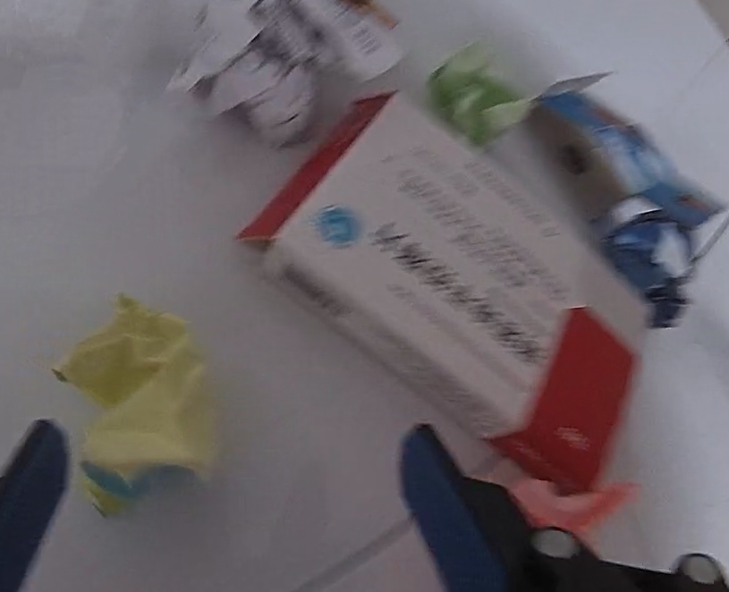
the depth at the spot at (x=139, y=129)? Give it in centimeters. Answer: That's 17.3 centimeters.
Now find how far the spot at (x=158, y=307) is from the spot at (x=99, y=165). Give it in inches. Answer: Close to 2.1 inches.
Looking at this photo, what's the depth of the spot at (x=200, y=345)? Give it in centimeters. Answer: I'd estimate 15.2 centimeters.
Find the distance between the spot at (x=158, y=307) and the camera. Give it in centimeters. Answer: 15.2 centimeters, roughly.
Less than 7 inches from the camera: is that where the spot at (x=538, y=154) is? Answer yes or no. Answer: No.
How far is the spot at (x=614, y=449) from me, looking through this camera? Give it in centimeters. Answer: Its depth is about 19.5 centimeters.
